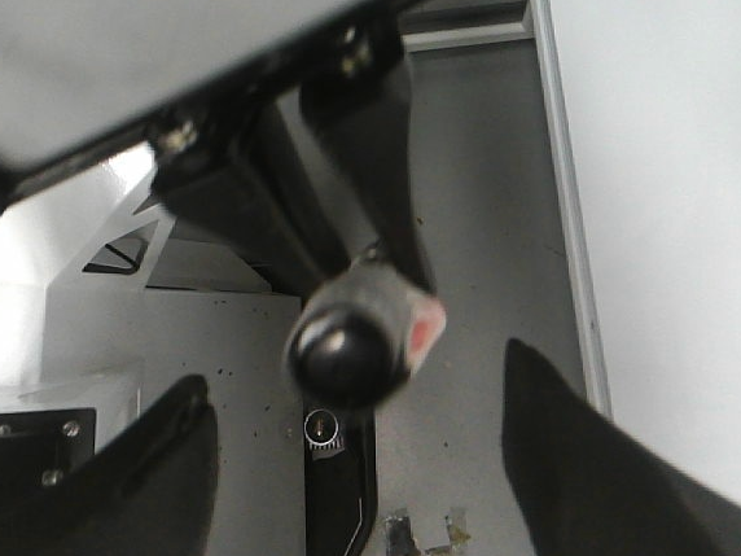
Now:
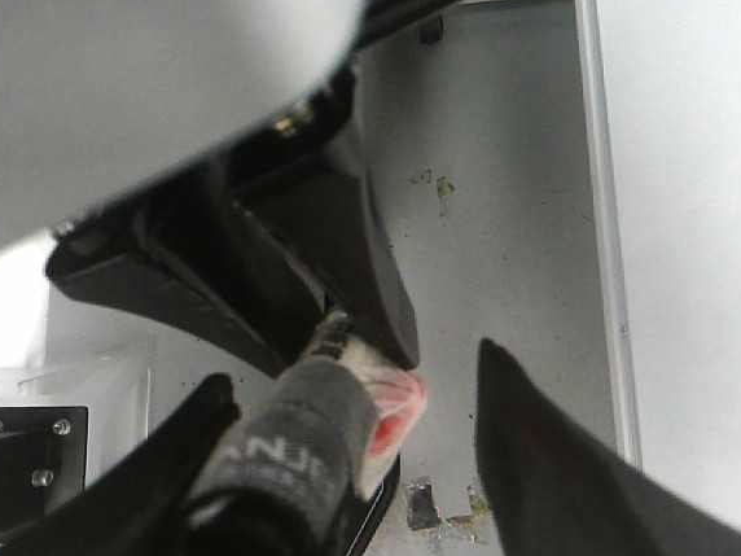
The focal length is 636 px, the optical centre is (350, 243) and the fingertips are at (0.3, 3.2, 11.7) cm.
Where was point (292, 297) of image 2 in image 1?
[331, 238]
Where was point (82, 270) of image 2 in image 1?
[188, 184]
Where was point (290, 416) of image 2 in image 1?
[363, 283]
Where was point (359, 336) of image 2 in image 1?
[391, 263]
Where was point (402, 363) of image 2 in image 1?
[425, 287]
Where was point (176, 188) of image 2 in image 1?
[262, 118]
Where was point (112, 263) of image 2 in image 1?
[212, 180]
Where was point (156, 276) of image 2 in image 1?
[241, 196]
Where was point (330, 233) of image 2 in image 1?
[381, 164]
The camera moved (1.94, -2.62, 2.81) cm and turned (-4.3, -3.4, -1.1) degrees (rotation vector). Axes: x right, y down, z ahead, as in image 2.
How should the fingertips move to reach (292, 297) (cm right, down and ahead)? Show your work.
Same point in image 1: (331, 238)
Lens distortion: small
With the camera's turn undone = (331, 238) rotated by (4.3, 3.4, 1.1) degrees = (369, 190)
Parallax in y = 190 − 297 = -107 px
Pixels from centre = 190 − 243 = -53 px
Depth = (focal length × move down − pixels from centre × move ahead) ÷ parallax = (636 × (-2.62) − (-53) × 2.81) ÷ (-107) = (-1666.32 − (-148.93)) ÷ (-107) = -1517.39 ÷ (-107) = 14.2 cm
Right of the camera = (x − centre x) × depth ÷ focal length = (292 − 350) × 14.2 ÷ 636 = -1.3 cm
Down from the camera = (y − centre y) × depth ÷ focal length = (297 − 243) × 14.2 ÷ 636 = 1.2 cm
Offset = (right, down, depth) − fingertips = (-1.3, 1.2, 14.2) − (0.3, 3.2, 11.7) = (-1.6, -2.0, 2.5) cm
Between the fingers? no
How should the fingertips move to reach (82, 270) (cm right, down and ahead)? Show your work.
Same point in image 1: (188, 184)
Lens distortion: small
With the camera's turn undone = (188, 184) rotated by (4.3, 3.4, 1.1) degrees = (228, 134)
Parallax in x = 228 − 82 = 146 px
Pixels from centre = 228 − 350 = -122 px
Depth = (focal length × move right − pixels from centre × move ahead) ÷ parallax = (636 × 1.94 − (-122) × 2.81) ÷ 146 = (1233.84 − (-342.82)) ÷ 146 = 1576.66 ÷ 146 = 10.8 cm
Right of the camera = (x − centre x) × depth ÷ focal length = (82 − 350) × 10.8 ÷ 636 = -4.6 cm
Down from the camera = (y − centre y) × depth ÷ focal length = (270 − 243) × 10.8 ÷ 636 = 0.5 cm
Offset = (right, down, depth) − fingertips = (-4.6, 0.5, 10.8) − (0.3, 3.2, 11.7) = (-4.9, -2.7, -0.9) cm
Between the fingers? no
